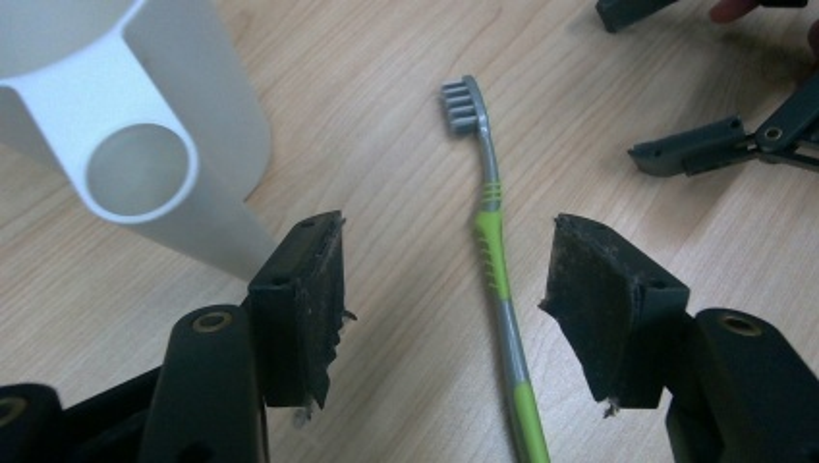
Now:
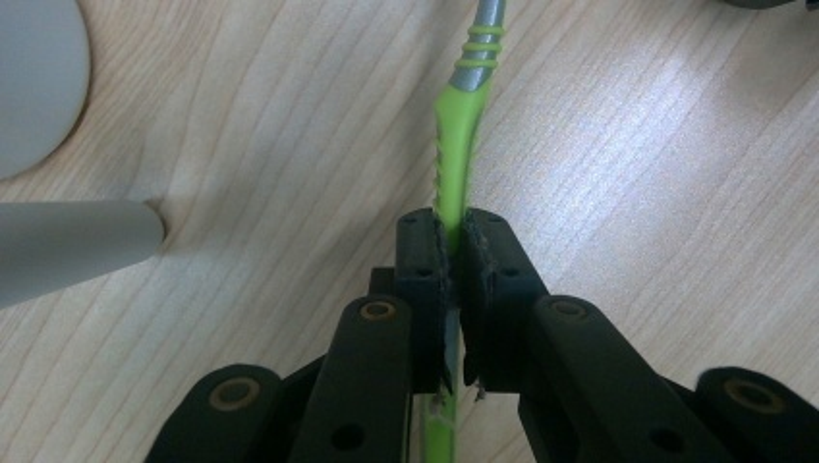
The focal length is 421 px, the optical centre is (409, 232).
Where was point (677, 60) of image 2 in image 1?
[622, 203]
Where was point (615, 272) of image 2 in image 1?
hidden
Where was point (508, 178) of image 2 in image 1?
[523, 261]
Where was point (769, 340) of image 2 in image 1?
hidden
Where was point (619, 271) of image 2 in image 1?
hidden
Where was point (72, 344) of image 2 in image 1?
hidden
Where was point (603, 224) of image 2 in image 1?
hidden
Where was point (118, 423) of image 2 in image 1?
hidden
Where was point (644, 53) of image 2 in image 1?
[602, 196]
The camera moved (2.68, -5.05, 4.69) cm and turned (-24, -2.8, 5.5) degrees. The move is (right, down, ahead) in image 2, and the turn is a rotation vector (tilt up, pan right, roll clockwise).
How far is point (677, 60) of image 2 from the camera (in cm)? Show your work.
Same point in image 1: (622, 203)
Lens distortion: small
With the camera's turn undone = (622, 203) rotated by (24, 2.8, -5.5) degrees = (668, -22)
Shift in y = -22 − 60 = -82 px
Pixels from centre = -22 − 232 = -254 px
Depth = (focal length × move down − pixels from centre × move ahead) / shift = (421 × (-5.05) − (-254) × 4.69) / (-82) = (-2126.05 − (-1191.26)) / (-82) = -934.79 / (-82) = 11.4 cm
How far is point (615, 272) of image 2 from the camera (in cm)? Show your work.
Same point in image 1: hidden, so can't triangulate
Depth ≈ 12.0 cm
